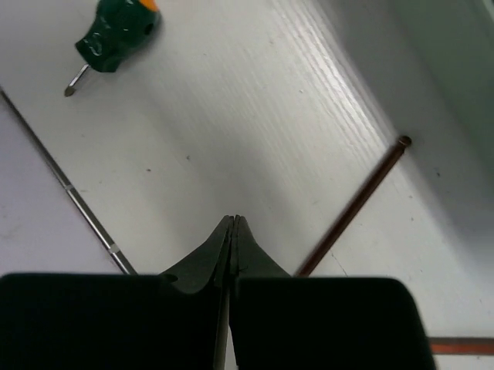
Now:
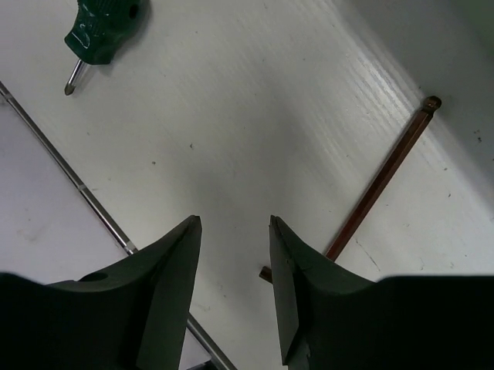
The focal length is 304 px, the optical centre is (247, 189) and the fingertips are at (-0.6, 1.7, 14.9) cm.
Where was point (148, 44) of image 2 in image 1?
[156, 59]
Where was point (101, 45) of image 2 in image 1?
[112, 54]
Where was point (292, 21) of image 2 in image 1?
[293, 58]
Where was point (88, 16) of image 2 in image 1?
[104, 28]
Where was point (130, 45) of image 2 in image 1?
[138, 58]
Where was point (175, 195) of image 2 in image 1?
[167, 203]
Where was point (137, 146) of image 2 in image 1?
[133, 152]
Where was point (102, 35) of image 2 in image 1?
[114, 46]
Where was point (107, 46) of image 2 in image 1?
[117, 56]
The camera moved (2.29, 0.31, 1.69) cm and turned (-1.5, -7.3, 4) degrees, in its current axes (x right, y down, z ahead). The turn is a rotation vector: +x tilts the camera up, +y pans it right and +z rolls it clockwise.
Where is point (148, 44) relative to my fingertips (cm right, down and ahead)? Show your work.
Match in image 1: (156, 59)
Lens distortion: small
With the camera's turn undone = (156, 59) rotated by (1.5, 7.3, -4) degrees = (187, 59)
Disparity in x = 187 − 148 = 39 px
Pixels from centre = 187 − 247 = -60 px
Depth = (focal length × move right − pixels from centre × move ahead) ÷ disparity = (304 × 2.29 − (-60) × 1.69) ÷ 39 = (696.16 − (-101.4)) ÷ 39 = 797.56 ÷ 39 = 20.5 cm
Right of the camera ≈ -6.7 cm
Down from the camera ≈ -9.9 cm
Offset = (right, down, depth) − fingertips = (-6.7, -9.9, 20.5) − (-0.6, 1.7, 14.9) = (-6.1, -11.6, 5.6) cm
Between the fingers? no
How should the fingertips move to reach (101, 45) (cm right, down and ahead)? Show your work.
Match in image 1: (112, 54)
Lens distortion: small
With the camera's turn undone = (112, 54) rotated by (1.5, 7.3, -4) degrees = (146, 59)
Disparity in x = 146 − 101 = 45 px
Pixels from centre = 146 − 247 = -101 px
Depth = (focal length × move right − pixels from centre × move ahead) ÷ disparity = (304 × 2.29 − (-101) × 1.69) ÷ 45 = (696.16 − (-170.69)) ÷ 45 = 866.85 ÷ 45 = 19.3 cm
Right of the camera ≈ -9.4 cm
Down from the camera ≈ -9.3 cm
Offset = (right, down, depth) − fingertips = (-9.4, -9.3, 19.3) − (-0.6, 1.7, 14.9) = (-8.8, -11.0, 4.4) cm
Between the fingers? no
